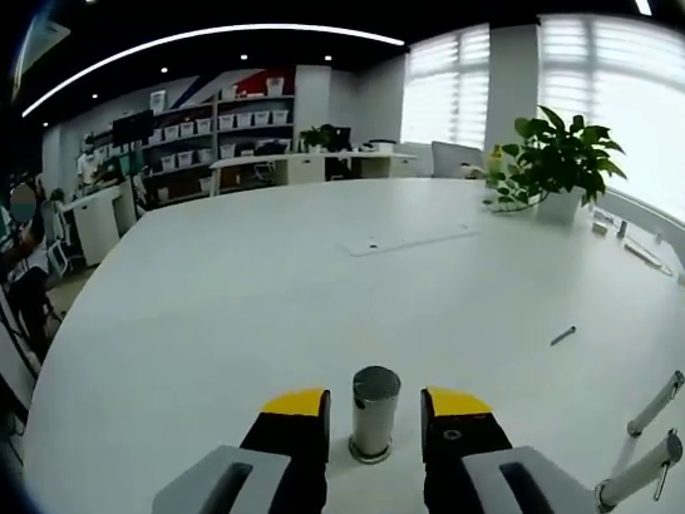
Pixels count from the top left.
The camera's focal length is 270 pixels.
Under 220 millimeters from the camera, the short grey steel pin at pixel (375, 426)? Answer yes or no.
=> Yes
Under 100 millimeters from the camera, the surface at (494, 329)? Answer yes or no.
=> No
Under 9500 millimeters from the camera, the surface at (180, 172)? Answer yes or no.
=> Yes
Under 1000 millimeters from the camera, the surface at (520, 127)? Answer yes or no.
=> Yes
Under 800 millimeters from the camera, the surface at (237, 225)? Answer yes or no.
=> Yes
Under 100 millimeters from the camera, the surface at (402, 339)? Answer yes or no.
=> No
